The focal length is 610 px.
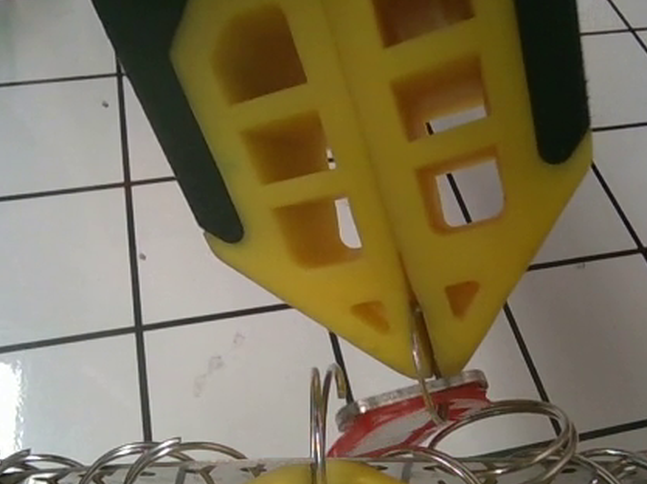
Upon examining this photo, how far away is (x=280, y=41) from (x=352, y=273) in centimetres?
3.2

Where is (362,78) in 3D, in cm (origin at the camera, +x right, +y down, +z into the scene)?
(0.4, -1.9, 7.2)

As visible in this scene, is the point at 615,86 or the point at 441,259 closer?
the point at 441,259

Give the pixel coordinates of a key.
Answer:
[407,407]

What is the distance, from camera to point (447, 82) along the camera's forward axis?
7.5cm

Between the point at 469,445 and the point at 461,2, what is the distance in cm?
26.5

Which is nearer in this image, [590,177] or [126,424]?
[126,424]

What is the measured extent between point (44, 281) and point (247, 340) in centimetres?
11.6

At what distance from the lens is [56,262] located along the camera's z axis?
1.096 feet

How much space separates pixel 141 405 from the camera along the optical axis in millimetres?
292

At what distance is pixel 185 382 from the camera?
0.301 m

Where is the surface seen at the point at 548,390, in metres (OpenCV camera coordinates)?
(0.117, 0.077, 0.318)

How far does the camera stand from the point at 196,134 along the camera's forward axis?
0.255 ft

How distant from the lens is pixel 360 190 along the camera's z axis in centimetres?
7.8

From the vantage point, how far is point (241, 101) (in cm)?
7.9

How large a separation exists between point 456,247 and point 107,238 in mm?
302

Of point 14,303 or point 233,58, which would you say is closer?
point 233,58

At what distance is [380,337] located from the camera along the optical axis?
86 mm
